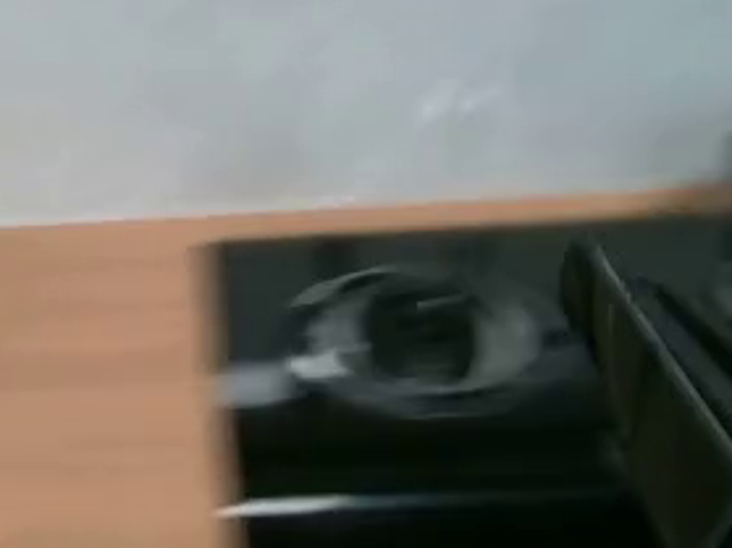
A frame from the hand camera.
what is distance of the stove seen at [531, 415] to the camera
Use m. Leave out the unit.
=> 0.681
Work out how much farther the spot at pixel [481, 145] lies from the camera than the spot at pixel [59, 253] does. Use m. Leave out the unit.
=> 0.144
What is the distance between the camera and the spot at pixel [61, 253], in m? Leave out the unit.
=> 0.812
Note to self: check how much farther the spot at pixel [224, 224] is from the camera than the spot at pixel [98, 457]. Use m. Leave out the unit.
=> 0.289
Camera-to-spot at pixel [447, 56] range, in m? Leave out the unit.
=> 0.885
